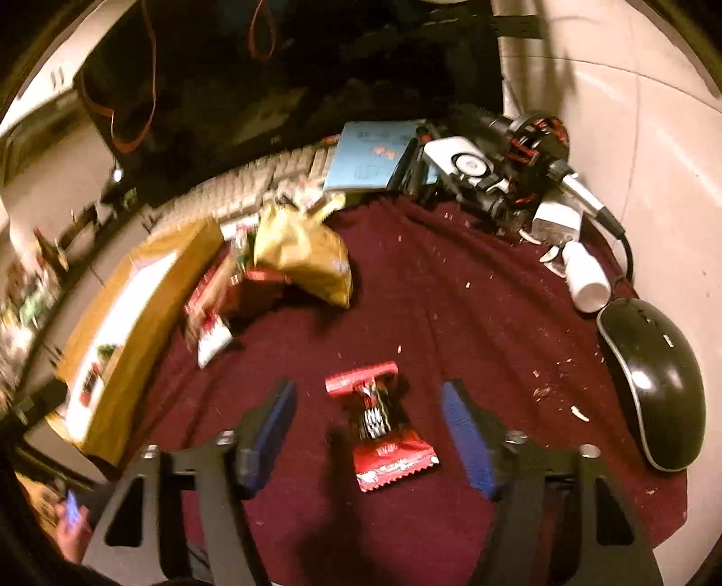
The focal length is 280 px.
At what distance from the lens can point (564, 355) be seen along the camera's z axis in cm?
11.7

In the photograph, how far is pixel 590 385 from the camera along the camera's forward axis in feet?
0.335

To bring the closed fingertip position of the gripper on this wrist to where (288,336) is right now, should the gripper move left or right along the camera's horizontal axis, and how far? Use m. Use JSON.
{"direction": "left", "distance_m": 0.054}

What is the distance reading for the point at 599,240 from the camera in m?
0.154

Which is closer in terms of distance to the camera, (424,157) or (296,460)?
(296,460)

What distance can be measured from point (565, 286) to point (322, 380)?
0.521 ft

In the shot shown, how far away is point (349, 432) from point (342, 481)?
0.025 metres

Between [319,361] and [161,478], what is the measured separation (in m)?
0.115

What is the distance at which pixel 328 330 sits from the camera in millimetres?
176

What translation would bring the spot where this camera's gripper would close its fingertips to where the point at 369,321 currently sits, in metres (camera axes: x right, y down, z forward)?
(0.000, -0.029, 0.043)

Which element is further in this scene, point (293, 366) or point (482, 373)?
point (293, 366)

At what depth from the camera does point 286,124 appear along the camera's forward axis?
13.39 inches

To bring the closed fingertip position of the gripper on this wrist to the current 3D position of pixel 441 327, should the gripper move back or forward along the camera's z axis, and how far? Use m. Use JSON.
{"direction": "forward", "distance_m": 0.025}

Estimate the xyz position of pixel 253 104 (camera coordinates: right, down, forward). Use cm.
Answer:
(-17.0, -30.4, 30.3)

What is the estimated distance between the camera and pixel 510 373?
12.4cm

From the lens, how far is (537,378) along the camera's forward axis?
11.7 cm

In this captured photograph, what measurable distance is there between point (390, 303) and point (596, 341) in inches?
5.10

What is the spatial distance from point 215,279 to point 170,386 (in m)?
0.097

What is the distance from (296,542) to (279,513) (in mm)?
17

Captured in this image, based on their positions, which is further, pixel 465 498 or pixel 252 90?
pixel 252 90

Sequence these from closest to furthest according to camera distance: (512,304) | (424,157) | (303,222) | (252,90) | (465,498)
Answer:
(465,498) → (512,304) → (303,222) → (424,157) → (252,90)

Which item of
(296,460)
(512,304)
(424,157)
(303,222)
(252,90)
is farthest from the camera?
(252,90)

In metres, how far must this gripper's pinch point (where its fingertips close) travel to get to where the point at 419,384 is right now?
0.026

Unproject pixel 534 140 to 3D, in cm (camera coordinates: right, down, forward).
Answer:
(12.2, -12.4, 14.9)

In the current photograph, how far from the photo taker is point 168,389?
0.173 metres

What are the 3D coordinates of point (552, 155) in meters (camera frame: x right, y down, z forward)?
(0.142, -0.119, 0.155)

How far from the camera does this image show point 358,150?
0.297 m
